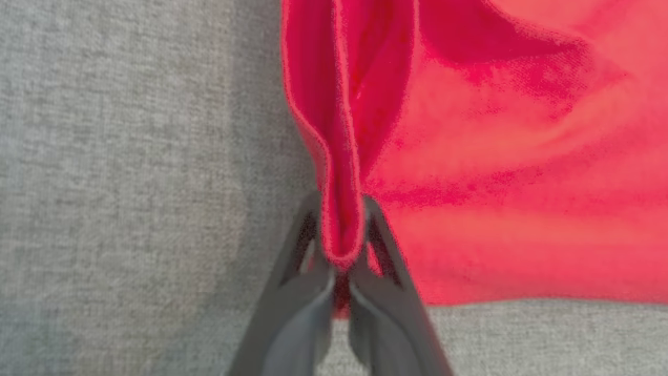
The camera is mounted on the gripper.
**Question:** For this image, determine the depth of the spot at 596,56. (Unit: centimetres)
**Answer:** 16.3 centimetres.

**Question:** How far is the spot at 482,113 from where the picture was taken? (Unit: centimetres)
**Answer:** 14.6 centimetres.

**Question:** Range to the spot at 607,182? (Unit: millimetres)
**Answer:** 166 millimetres.

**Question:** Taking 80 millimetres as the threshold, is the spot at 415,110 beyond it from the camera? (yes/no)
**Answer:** Yes.

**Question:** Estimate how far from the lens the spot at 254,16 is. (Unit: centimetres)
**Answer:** 12.1 centimetres.

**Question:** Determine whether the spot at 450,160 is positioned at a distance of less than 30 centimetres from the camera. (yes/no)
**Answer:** Yes.

